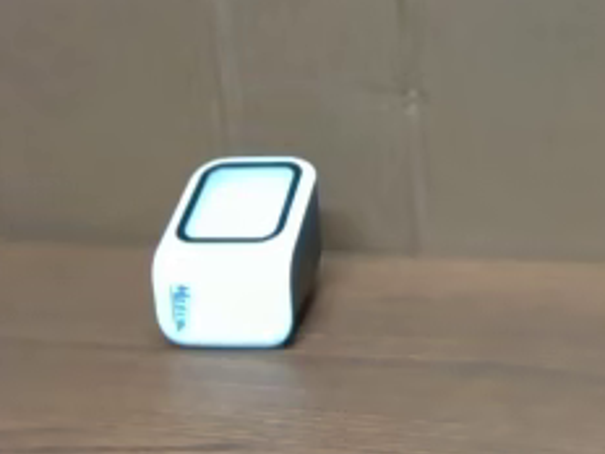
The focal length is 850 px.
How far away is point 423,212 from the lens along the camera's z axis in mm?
642

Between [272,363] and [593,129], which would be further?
[593,129]

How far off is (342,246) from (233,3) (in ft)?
0.651

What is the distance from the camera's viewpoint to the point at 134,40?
0.679m

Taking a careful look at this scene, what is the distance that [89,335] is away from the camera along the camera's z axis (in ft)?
1.934

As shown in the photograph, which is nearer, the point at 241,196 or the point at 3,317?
the point at 241,196

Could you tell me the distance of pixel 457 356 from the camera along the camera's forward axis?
1.646 feet

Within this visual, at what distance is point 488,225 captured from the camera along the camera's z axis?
62.8cm

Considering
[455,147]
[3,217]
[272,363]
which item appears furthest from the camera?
[3,217]

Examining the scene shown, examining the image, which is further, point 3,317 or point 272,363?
point 3,317

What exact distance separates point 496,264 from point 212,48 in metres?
0.266

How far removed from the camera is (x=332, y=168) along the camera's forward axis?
65.7 cm

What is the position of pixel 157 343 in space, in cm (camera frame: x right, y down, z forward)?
(-9.2, 7.7, 56.9)

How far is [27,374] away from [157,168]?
22.4 centimetres

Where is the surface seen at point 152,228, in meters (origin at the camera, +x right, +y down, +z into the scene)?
(-0.122, 0.002, 0.739)

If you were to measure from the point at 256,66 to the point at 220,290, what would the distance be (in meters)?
0.198

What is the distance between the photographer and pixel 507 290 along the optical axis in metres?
0.579

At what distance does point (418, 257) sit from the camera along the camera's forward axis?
2.146 feet

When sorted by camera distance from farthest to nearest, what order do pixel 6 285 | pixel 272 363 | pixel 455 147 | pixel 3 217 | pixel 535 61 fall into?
pixel 3 217, pixel 6 285, pixel 455 147, pixel 535 61, pixel 272 363

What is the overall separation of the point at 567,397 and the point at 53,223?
49.7 cm

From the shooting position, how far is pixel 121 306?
0.630 m

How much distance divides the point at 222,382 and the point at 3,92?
36.3 centimetres

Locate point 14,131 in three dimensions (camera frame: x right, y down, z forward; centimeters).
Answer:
(-23.6, -7.7, 75.3)
